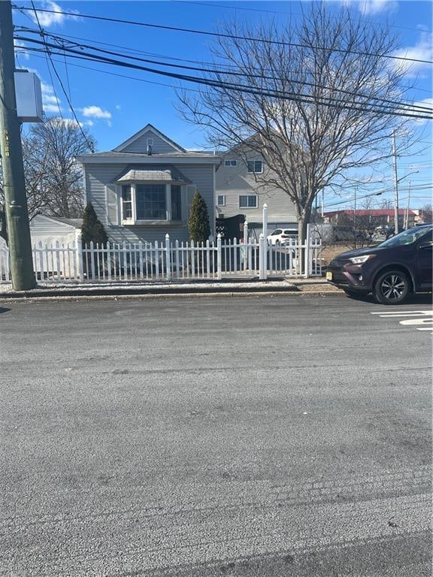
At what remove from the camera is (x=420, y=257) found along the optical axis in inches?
343

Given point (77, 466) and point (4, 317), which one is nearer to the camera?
point (77, 466)

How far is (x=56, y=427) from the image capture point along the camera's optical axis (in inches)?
142

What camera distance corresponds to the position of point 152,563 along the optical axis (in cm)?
213

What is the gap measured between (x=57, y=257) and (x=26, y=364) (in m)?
7.29

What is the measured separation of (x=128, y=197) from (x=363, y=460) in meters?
16.3

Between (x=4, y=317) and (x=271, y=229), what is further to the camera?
(x=271, y=229)

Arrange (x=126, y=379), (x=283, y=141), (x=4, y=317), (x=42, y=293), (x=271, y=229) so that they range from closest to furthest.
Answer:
(x=126, y=379), (x=4, y=317), (x=42, y=293), (x=283, y=141), (x=271, y=229)

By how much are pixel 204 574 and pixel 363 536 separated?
2.99ft

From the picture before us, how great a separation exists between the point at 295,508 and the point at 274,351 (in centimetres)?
334

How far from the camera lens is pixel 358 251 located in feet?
30.6

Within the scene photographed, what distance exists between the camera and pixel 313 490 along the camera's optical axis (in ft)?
8.91

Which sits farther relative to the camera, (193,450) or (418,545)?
(193,450)

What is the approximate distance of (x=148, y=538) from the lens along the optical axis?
7.55ft

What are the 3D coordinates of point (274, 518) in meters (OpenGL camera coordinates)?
(0.34, -1.36, -2.45)

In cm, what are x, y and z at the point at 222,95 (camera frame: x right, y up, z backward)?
(20, 595, -1281)

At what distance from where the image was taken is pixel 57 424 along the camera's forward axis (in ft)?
12.0

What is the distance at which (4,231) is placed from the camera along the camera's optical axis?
1271cm

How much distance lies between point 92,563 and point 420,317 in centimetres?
723

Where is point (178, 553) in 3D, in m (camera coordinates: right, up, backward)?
(-0.20, -1.40, -2.20)

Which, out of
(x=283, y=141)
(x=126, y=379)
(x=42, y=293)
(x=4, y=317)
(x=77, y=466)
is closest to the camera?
(x=77, y=466)

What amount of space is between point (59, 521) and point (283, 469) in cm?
149

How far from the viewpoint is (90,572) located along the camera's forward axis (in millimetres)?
2072
